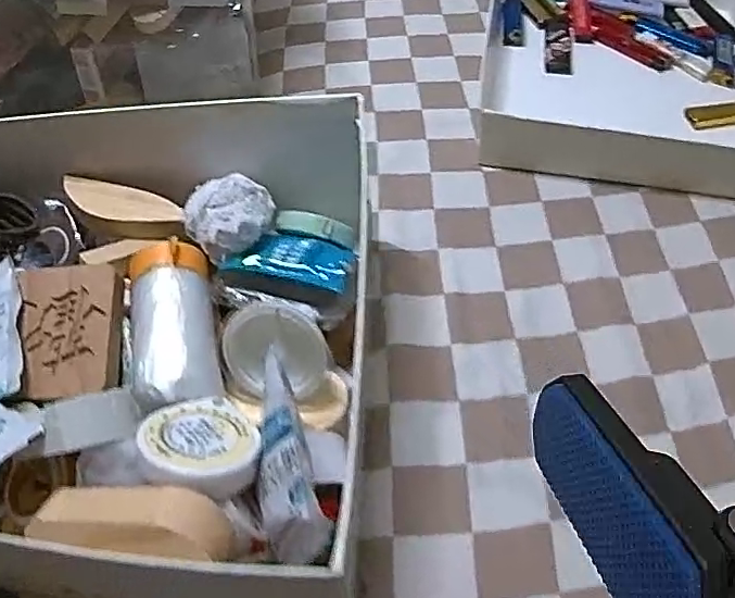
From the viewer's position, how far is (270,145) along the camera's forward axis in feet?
1.259

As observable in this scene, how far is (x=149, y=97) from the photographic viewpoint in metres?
0.519

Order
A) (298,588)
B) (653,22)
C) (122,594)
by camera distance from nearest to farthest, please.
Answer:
(298,588) < (122,594) < (653,22)

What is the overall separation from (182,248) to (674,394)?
0.935 ft

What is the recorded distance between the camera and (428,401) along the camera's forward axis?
366 millimetres

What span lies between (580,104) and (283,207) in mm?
274

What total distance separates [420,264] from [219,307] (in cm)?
14.0

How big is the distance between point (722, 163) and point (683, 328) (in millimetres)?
133

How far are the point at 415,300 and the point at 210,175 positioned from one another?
148mm

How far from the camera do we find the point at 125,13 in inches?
17.64

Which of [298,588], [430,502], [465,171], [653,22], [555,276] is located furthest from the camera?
[653,22]

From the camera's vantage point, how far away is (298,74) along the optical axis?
570 mm

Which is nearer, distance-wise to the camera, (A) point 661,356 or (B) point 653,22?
(A) point 661,356

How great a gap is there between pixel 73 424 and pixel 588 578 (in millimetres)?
248

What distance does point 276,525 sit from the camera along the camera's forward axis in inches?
9.68

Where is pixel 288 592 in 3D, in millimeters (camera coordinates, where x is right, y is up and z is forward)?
(-23, -101, 214)

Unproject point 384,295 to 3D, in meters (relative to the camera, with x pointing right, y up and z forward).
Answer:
(0.011, 0.002, 0.414)

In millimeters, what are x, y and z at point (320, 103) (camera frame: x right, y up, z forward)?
(-25, 108, 362)

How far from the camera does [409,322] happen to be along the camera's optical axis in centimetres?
40.1

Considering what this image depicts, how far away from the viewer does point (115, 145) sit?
0.383m

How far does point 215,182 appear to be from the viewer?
0.352 metres

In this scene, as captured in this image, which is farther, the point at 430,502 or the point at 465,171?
the point at 465,171
